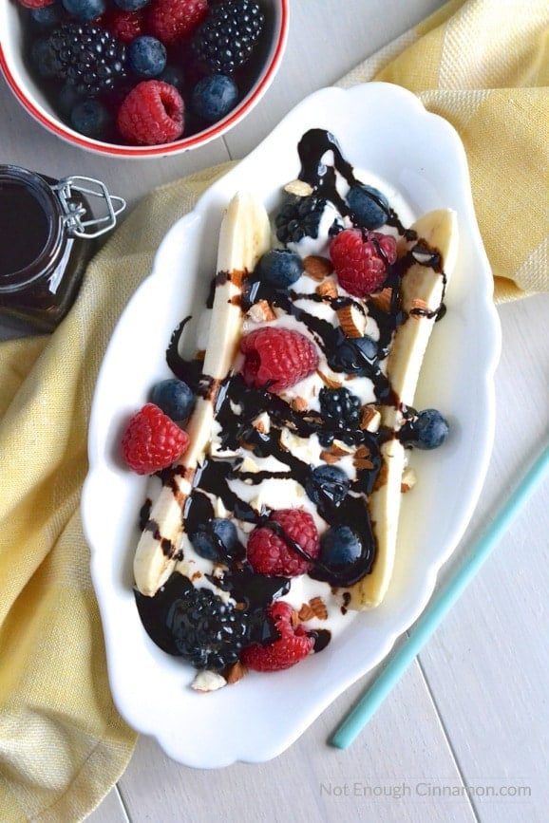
The camera depth at the jar metal clasp is 42.1 centimetres.
From where the picture was taken, the raspberry @ (276, 358) is about 41.6 centimetres away.
Taking depth into account, the raspberry @ (276, 358) and the yogurt dessert @ (289, 425) are 2.7 centimetres apart.
From the lens, the blackberry @ (206, 629) is about 41.4 centimetres away.
distance from the point at (123, 567) to the white ceramic dish @ (425, 511) is roughly 10.7 centimetres
Looking through the camera, the sliced banana @ (217, 368) is about 42.9 centimetres away.
